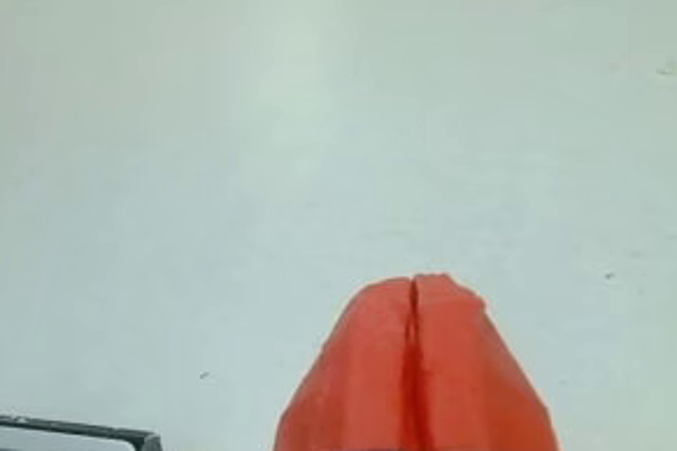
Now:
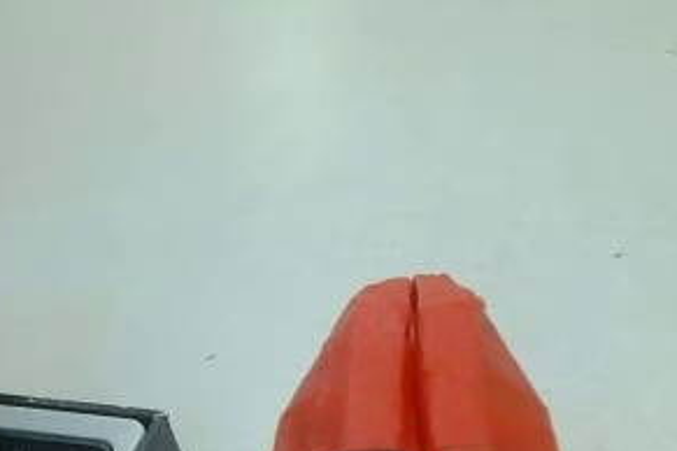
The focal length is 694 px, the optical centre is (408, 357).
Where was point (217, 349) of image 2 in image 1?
[210, 368]
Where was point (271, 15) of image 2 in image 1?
[267, 30]
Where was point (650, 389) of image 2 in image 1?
[638, 411]
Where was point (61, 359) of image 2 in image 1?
[54, 376]
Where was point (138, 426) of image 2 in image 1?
[129, 447]
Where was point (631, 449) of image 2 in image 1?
out of view
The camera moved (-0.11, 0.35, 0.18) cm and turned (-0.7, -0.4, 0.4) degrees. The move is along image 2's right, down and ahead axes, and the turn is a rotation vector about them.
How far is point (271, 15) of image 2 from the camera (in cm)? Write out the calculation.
Same point in image 1: (267, 30)
Lens distortion: small
Corrected for the turn = (267, 30) rotated by (0.7, 0.4, -0.4) degrees = (269, 21)
Disparity in y = 21 - 15 = 6 px, too small to triangulate
Depth ≈ 48.6 cm
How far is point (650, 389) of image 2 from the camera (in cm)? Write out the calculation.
Same point in image 1: (638, 411)
Lens distortion: small
Corrected for the turn = (638, 411) rotated by (0.7, 0.4, -0.4) degrees = (644, 401)
Disparity in y = 401 - 389 = 12 px
Pixels from centre = 401 - 357 = 44 px
Depth = (focal length · move down - pixels from centre · move ahead) / disparity = (694 · 0.35 - 44 · 0.18) / 12 = (242.9 - 7.92) / 12 = 234.98 / 12 = 19.6 cm
